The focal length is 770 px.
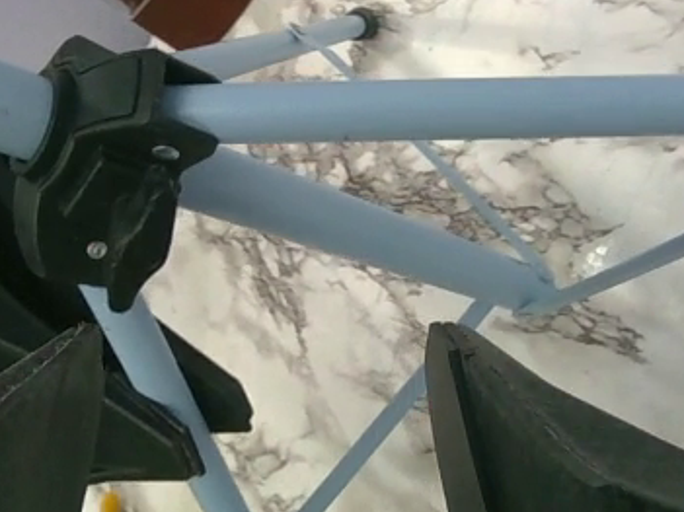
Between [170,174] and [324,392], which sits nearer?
[170,174]

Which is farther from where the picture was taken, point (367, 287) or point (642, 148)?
point (367, 287)

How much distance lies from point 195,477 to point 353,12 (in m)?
0.356

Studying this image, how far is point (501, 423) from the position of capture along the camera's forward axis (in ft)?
0.334

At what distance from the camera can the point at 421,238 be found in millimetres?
242

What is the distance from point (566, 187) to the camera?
1.161 feet

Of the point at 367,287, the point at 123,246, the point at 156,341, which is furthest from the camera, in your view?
the point at 367,287

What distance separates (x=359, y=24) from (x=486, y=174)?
5.35 inches

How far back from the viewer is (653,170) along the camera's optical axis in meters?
0.326

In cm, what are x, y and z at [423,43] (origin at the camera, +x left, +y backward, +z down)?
(-4.7, -44.1, -12.2)

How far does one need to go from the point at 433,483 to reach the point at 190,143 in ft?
0.852

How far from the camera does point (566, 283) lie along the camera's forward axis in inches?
13.51

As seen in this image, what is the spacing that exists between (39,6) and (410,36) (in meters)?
0.405

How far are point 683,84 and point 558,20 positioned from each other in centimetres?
22.9

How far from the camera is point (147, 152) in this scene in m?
0.159

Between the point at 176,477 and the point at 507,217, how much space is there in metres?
0.226

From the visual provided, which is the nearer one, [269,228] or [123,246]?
[123,246]

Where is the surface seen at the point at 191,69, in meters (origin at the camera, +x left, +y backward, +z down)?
(0.032, -0.161, -0.040)

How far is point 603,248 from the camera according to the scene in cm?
33.4

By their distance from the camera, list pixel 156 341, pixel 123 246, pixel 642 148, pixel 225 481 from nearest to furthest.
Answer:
1. pixel 123 246
2. pixel 156 341
3. pixel 225 481
4. pixel 642 148

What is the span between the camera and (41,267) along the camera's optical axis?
16.9 cm

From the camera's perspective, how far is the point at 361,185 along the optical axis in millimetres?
452

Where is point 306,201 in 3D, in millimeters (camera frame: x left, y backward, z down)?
(10, -211, -15)
